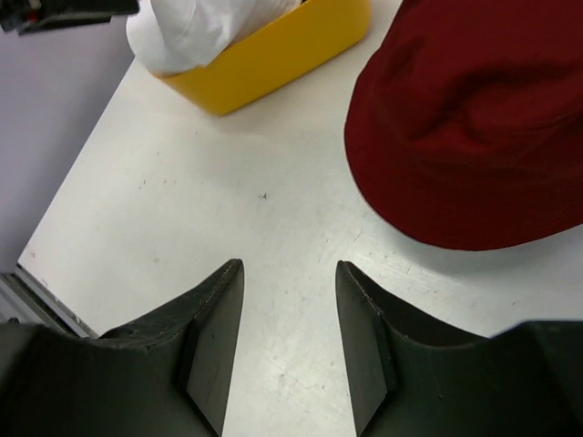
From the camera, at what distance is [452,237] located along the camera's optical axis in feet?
0.925

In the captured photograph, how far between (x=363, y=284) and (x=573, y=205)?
0.200 meters

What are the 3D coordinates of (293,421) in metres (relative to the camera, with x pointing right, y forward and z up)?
(0.004, 0.389, -0.223)

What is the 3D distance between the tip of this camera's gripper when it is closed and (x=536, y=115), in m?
0.147

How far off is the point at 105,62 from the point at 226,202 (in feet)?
1.364

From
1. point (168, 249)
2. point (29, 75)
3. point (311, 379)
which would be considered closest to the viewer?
point (311, 379)

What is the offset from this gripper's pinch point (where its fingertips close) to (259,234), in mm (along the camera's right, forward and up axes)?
(-37, 320, -4)

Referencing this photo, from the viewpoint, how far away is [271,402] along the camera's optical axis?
40.3 centimetres

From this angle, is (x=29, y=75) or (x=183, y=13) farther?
(x=29, y=75)

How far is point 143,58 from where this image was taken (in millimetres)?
438

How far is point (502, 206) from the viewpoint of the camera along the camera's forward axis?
0.241 metres

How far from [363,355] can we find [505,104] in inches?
6.33

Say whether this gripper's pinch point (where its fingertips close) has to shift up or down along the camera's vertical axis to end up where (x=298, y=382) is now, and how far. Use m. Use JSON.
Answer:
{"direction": "down", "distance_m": 0.166}

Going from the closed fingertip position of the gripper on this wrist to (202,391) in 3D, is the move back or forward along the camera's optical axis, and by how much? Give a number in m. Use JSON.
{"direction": "back", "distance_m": 0.062}

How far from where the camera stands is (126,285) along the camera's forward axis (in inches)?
20.83

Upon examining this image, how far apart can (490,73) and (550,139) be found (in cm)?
5.1

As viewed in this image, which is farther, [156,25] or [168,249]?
[168,249]

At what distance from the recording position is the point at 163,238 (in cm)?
52.7

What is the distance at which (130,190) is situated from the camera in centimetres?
57.9

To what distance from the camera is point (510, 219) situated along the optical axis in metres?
0.248

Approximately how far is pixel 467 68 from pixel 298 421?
0.371 metres

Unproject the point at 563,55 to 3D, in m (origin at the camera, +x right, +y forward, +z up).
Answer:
(0.126, 0.164, 0.075)

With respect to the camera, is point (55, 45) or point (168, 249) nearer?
point (168, 249)

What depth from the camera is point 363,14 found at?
44.8 centimetres

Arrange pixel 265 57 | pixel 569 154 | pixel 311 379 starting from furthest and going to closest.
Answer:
pixel 265 57 > pixel 311 379 > pixel 569 154

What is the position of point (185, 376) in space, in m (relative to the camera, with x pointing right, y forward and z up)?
(-0.022, 0.074, -0.033)

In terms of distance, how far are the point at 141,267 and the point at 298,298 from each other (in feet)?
0.825
